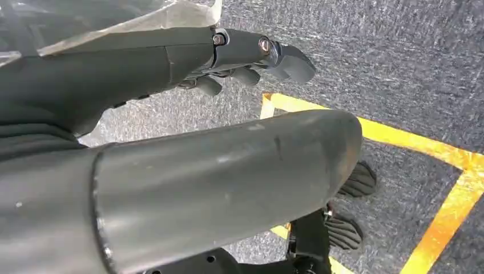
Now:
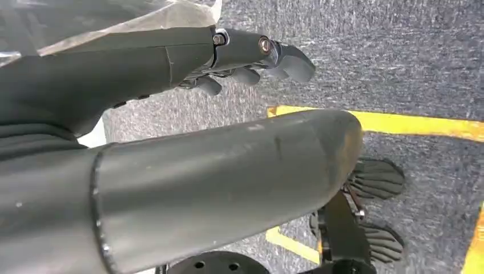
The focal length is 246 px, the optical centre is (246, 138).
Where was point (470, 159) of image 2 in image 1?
[435, 176]
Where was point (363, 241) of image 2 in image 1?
[325, 240]
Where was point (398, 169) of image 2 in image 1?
[372, 173]
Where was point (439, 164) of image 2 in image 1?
[409, 176]
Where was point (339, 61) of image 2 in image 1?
[339, 62]
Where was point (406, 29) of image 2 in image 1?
[409, 45]
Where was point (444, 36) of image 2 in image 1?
[442, 60]
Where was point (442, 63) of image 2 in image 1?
[433, 85]
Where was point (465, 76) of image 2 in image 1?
[451, 102]
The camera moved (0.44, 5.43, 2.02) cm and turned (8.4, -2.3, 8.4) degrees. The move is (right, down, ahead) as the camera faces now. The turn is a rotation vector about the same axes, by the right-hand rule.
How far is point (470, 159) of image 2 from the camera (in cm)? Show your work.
In image 1: (435, 176)
Lens distortion: small
Without the rotation = (435, 176) rotated by (-8.4, 2.3, -8.4) degrees = (463, 185)
Shift in y = 185 − 159 = 26 px
Pixels from centre = 185 − 138 = 47 px
Depth = (focal length × move down − pixels from centre × move ahead) / shift = (246 × 5.43 − 47 × 2.02) / 26 = (1335.78 − 94.94) / 26 = 1240.84 / 26 = 47.7 cm
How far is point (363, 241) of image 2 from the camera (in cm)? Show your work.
In image 1: (325, 240)
Lens distortion: small
Without the rotation = (325, 240) rotated by (-8.4, 2.3, -8.4) degrees = (361, 272)
Shift in y = 272 − 241 = 31 px
Pixels from centre = 272 − 138 = 134 px
Depth = (focal length × move down − pixels from centre × move ahead) / shift = (246 × 5.43 − 134 × 2.02) / 31 = (1335.78 − 270.68) / 31 = 1065.1 / 31 = 34.4 cm
